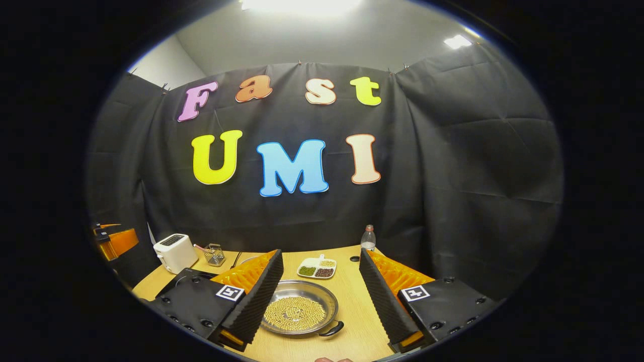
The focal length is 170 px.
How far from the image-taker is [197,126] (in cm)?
70.8

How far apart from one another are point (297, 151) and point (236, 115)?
1.457ft

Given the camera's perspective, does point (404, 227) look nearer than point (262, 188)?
No

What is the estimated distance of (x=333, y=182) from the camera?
0.85 m

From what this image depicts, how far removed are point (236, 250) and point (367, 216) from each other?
0.79 meters

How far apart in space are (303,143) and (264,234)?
1.948ft

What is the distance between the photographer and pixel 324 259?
685 millimetres

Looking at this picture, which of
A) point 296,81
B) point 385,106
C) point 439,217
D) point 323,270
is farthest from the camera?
point 385,106

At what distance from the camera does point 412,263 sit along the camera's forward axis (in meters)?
0.83

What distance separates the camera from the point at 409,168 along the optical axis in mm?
876

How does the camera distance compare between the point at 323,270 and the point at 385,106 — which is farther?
the point at 385,106

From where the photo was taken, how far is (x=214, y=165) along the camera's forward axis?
73.6 centimetres

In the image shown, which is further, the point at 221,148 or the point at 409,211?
the point at 409,211

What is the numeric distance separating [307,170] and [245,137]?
39.9 cm

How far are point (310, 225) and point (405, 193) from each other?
0.59 metres

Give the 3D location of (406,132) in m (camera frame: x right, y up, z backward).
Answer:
(0.531, 0.376, -0.878)

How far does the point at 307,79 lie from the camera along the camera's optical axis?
80.7 cm

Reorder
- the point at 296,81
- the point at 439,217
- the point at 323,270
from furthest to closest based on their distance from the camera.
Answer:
the point at 296,81
the point at 439,217
the point at 323,270

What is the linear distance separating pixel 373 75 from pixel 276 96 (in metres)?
0.72

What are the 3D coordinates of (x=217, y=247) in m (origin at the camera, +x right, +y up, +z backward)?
(-0.542, -0.359, -0.637)

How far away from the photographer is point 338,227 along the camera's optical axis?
0.86m

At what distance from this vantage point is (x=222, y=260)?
602mm

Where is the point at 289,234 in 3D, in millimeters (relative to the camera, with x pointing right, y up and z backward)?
(-181, -302, -819)
